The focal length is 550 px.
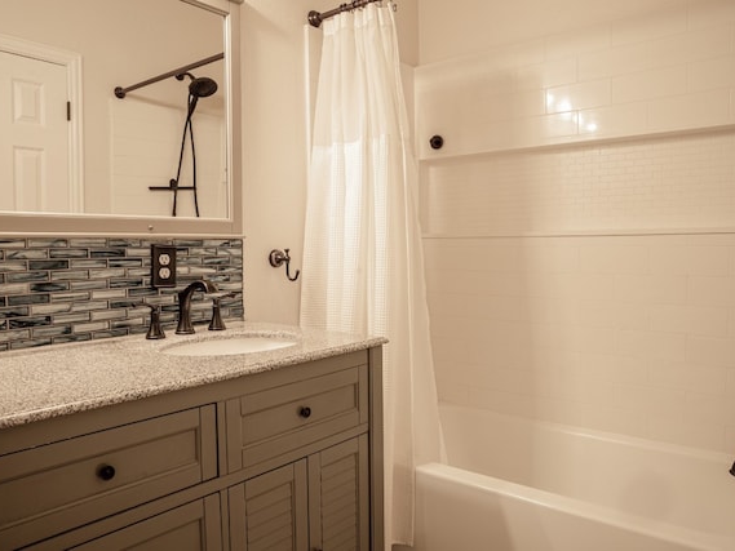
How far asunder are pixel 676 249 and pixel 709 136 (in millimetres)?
445

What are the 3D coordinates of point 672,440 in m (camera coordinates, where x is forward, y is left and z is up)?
(2.21, -1.20, -0.65)

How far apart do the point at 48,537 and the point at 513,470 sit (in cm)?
198

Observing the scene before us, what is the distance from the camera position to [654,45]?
86.0 inches

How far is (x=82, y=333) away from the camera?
4.87 feet

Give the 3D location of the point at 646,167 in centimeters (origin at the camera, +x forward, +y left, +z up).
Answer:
(226, -112, 44)

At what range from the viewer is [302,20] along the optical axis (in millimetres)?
2143

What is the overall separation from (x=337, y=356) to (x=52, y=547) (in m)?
0.74

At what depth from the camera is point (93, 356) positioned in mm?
1300

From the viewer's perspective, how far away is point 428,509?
1.88m

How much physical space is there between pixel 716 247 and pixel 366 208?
1.32 metres

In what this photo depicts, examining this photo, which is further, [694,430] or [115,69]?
[694,430]

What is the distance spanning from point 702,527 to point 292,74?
2.20 m

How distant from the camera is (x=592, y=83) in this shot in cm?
232

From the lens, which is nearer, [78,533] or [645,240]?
[78,533]

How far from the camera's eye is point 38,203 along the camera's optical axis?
1382 mm

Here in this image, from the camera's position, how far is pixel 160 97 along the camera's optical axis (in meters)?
1.66

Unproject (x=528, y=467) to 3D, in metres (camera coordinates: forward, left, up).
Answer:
(2.41, -0.70, -0.83)

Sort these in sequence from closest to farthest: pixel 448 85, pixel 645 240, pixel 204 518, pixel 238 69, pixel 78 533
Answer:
pixel 78 533 → pixel 204 518 → pixel 238 69 → pixel 645 240 → pixel 448 85

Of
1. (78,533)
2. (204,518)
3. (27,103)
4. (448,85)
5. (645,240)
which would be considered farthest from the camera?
(448,85)

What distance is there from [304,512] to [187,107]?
49.3 inches

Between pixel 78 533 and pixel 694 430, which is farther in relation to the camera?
pixel 694 430

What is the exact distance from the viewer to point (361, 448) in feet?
4.97
